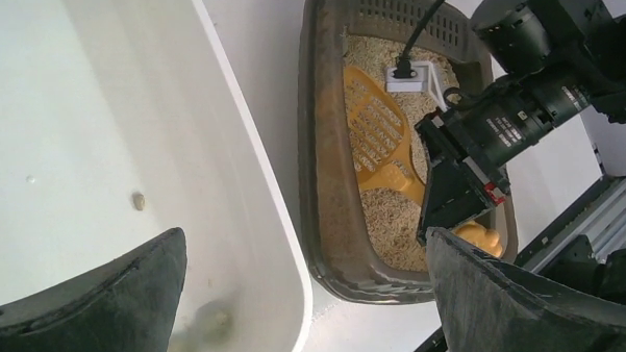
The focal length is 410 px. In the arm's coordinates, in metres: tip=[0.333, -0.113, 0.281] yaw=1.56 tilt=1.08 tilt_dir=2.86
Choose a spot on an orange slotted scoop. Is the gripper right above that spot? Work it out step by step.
Orange slotted scoop: pixel (375, 129)
Going straight down, the gripper lands at: (183, 242)
Offset right in the image ≈ 0.171 m
Offset up in the image ≈ 0.112 m
Image right, in the arm's axes = (cos(yaw), sin(yaw)) = (cos(1.56), sin(1.56)) = (0.011, 1.000)
Image up, in the arm's axes = (-sin(yaw), cos(yaw)) = (-1.000, 0.011)
Move = offset right · image right + offset up · image up = 0.171 · (0.011, 1.000) + 0.112 · (-1.000, 0.011) = (-0.110, 0.172) m
Target = tip + move = (0.333, -0.113) + (-0.110, 0.172) = (0.223, 0.059) m
Distance to move = √((-0.110)² + 0.172²) = 0.204 m
Lined up (within 0.02 m)? 0.204 ≥ 0.02, so no
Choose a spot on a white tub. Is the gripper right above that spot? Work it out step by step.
White tub: pixel (78, 92)
Going straight down, the gripper lands at: (183, 242)
Offset right in the image ≈ -0.096 m
Offset up in the image ≈ 0.132 m
Image right, in the arm's axes = (cos(yaw), sin(yaw)) = (cos(1.56), sin(1.56)) = (0.011, 1.000)
Image up, in the arm's axes = (-sin(yaw), cos(yaw)) = (-1.000, 0.011)
Move = offset right · image right + offset up · image up = -0.096 · (0.011, 1.000) + 0.132 · (-1.000, 0.011) = (-0.133, -0.095) m
Target = tip + move = (0.333, -0.113) + (-0.133, -0.095) = (0.200, -0.208) m
Distance to move = √((-0.133)² + (-0.095)²) = 0.163 m
Lined up (within 0.02 m)? 0.163 ≥ 0.02, so no
